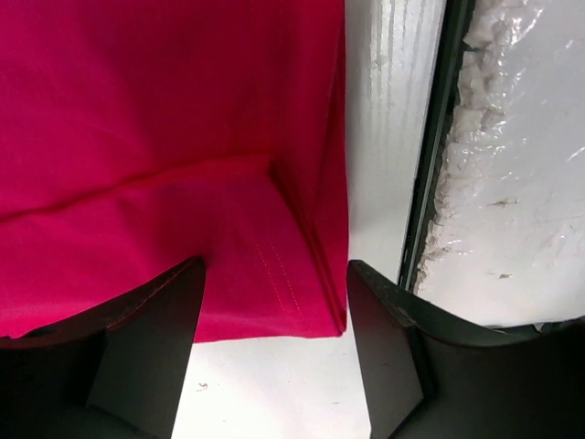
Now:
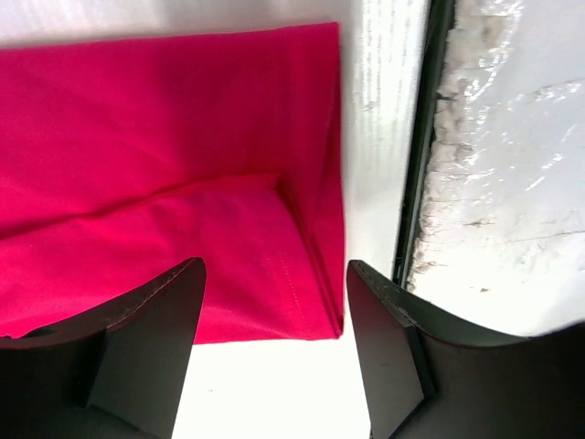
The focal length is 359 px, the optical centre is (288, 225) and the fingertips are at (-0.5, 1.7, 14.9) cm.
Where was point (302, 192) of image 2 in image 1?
[299, 175]
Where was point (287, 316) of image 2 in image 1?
[284, 314]
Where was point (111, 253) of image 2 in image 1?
[76, 254]
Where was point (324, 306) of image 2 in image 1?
[325, 301]
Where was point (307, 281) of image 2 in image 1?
[306, 276]
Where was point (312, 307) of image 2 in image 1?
[311, 304]
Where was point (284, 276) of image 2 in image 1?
[280, 271]
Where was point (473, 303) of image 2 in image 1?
[490, 290]
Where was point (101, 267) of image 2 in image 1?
[63, 270]
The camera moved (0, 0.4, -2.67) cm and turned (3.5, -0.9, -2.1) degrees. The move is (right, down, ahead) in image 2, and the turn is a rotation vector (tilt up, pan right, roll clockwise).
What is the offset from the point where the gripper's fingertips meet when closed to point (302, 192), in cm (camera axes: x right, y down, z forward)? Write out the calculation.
Same point in image 1: (299, 175)
Lens distortion: small
Without the rotation = (299, 175) rotated by (-3.5, 0.9, 2.1) degrees = (306, 198)
Disparity in y = 198 - 192 = 6 px, too small to triangulate
Depth by eye ≈ 16.3 cm
Right of the camera = (x - centre x) · depth / focal length = (302 - 288) · 16.3 / 359 = 0.6 cm
Down from the camera = (y - centre y) · depth / focal length = (192 - 225) · 16.3 / 359 = -1.5 cm
From the fingertips = (right, down, depth) - fingertips = (0.6, -1.5, 16.3) - (-0.5, 1.7, 14.9) = (1.1, -3.2, 1.4) cm
If I closed now, would that point be between the fingertips? no
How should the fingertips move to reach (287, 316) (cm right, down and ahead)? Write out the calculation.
Same point in image 1: (284, 314)
Lens distortion: small
Without the rotation = (284, 314) rotated by (-3.5, 0.9, 2.1) degrees = (286, 338)
Disparity in y = 338 - 316 = 22 px
Pixels from centre = 338 - 225 = 113 px
Depth = (focal length · move down - pixels from centre · move ahead) / disparity = (359 · 0.4 - 113 · (-2.67)) / 22 = (143.6 - (-301.71)) / 22 = 445.31 / 22 = 20.2 cm
Right of the camera = (x - centre x) · depth / focal length = (287 - 288) · 20.2 / 359 = -0.1 cm
Down from the camera = (y - centre y) · depth / focal length = (316 - 225) · 20.2 / 359 = 5.1 cm
From the fingertips = (right, down, depth) - fingertips = (-0.1, 5.1, 20.2) - (-0.5, 1.7, 14.9) = (0.4, 3.4, 5.3) cm
If I closed now, would that point be between the fingertips? no
